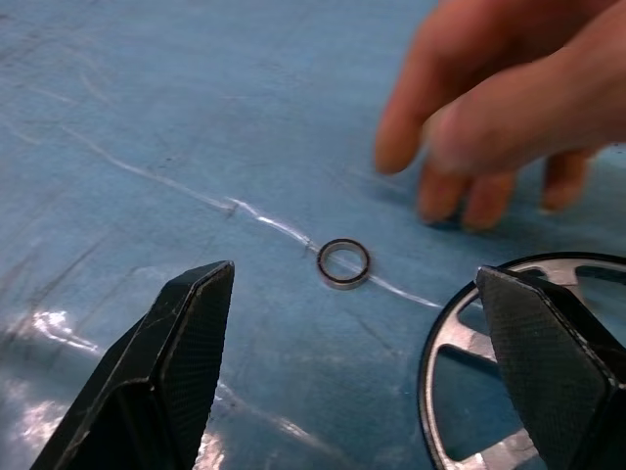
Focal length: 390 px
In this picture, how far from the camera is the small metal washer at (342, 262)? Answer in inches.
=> Roughly 5.8 in.
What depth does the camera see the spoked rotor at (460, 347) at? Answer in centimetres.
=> Roughly 12.6 cm.
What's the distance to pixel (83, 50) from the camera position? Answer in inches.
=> Roughly 9.3 in.
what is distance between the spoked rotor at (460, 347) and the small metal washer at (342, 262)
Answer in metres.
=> Roughly 0.050 m.
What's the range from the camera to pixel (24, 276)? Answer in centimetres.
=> Roughly 14.8 cm.
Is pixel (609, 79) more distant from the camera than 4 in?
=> No.
